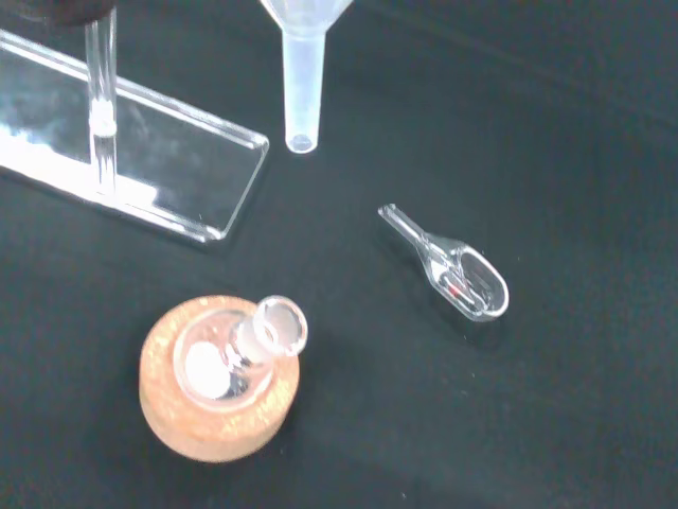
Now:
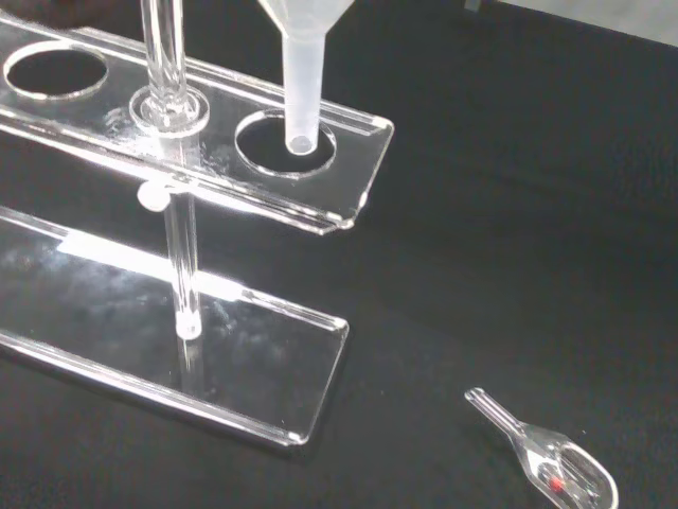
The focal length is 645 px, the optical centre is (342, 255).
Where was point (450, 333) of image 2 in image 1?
[368, 160]
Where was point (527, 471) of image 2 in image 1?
[430, 277]
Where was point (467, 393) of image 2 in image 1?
[380, 209]
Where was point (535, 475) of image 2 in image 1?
[437, 281]
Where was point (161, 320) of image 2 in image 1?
[73, 117]
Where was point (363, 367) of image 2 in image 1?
[282, 181]
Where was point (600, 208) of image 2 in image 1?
[515, 68]
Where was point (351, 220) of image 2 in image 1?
out of view
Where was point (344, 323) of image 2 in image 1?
[264, 140]
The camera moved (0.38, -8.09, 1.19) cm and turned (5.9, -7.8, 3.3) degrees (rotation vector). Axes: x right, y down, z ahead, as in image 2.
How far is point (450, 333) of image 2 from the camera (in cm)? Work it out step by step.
Same point in image 1: (368, 160)
Lens distortion: small
Without the rotation = (368, 160) rotated by (-5.9, 7.8, -3.3) degrees = (453, 222)
Shift in y = 222 - 333 = -111 px
Pixels from centre = 222 - 255 = -33 px
Depth = (focal length * move down - pixels from centre * move ahead) / shift = (645 * (-8.09) - (-33) * 1.19) / (-111) = (-5218.05 - (-39.27)) / (-111) = -5178.78 / (-111) = 46.7 cm
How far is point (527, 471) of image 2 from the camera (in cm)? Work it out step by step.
Same point in image 1: (430, 277)
Lens distortion: small
Without the rotation = (430, 277) rotated by (-5.9, 7.8, -3.3) degrees = (526, 338)
Shift in y = 338 - 471 = -133 px
Pixels from centre = 338 - 255 = 83 px
Depth = (focal length * move down - pixels from centre * move ahead) / shift = (645 * (-8.09) - 83 * 1.19) / (-133) = (-5218.05 - 98.77) / (-133) = -5316.82 / (-133) = 40.0 cm
